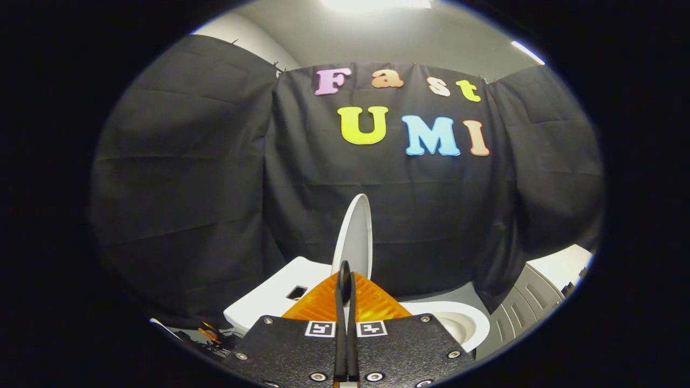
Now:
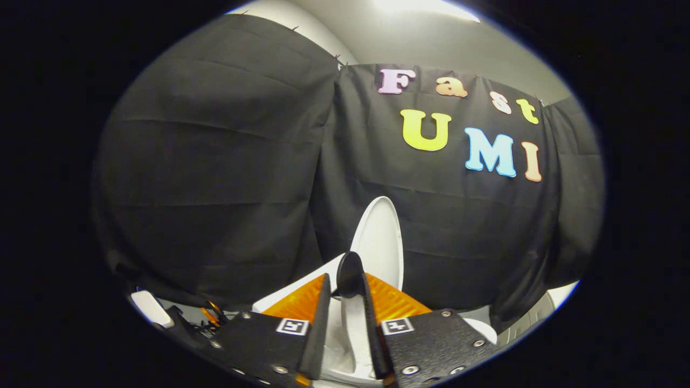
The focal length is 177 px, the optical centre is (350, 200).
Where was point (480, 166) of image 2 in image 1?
[421, 150]
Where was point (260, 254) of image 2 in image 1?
[230, 272]
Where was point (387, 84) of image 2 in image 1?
[323, 85]
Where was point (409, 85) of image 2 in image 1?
[345, 83]
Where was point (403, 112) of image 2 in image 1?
[340, 110]
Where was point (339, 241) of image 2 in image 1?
[298, 246]
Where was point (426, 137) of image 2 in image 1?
[365, 131]
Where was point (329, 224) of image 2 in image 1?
[287, 232]
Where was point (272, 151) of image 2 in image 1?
[218, 169]
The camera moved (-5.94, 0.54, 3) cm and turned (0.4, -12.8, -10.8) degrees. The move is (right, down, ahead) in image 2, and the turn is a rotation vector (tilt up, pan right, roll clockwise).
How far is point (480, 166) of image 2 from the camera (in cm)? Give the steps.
Match in image 1: (421, 150)
Lens distortion: too large to triangulate
Estimated depth ≈ 79.1 cm
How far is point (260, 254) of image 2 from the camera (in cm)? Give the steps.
Match in image 1: (230, 272)
Lens distortion: too large to triangulate
Estimated depth ≈ 73.9 cm
